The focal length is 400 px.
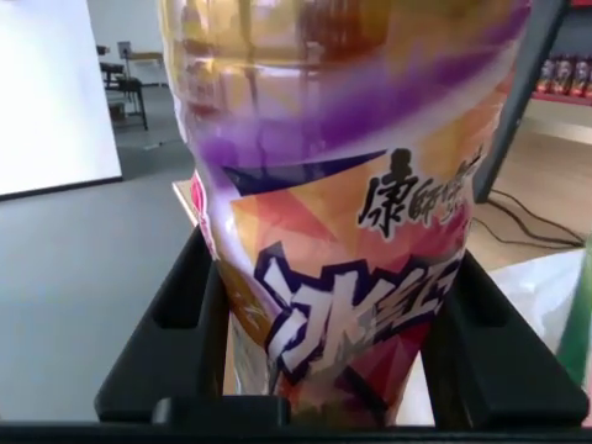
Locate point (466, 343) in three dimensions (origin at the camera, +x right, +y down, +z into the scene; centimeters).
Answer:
(3.2, 2.3, 7.5)

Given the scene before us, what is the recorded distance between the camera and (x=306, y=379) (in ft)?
0.27

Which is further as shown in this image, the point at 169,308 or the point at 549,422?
the point at 169,308

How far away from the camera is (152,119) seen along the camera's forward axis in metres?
4.46

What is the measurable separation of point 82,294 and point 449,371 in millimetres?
2143

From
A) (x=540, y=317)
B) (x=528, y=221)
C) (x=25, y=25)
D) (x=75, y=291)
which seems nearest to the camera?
(x=540, y=317)

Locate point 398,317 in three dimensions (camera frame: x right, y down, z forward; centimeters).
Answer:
(2.0, 1.9, 7.8)

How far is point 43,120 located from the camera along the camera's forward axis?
2616 mm

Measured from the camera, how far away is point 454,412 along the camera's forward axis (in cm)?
7.7

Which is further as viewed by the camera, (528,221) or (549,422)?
(528,221)

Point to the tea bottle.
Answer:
(345, 211)

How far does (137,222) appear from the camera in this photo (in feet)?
8.31

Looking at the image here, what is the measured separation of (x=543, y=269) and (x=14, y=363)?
1861 mm

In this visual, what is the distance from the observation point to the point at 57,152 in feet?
8.94

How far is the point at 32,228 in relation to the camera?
2.55 meters

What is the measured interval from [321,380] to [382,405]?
0.80 inches

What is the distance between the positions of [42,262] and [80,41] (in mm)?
1434

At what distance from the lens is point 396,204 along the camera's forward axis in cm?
6.4
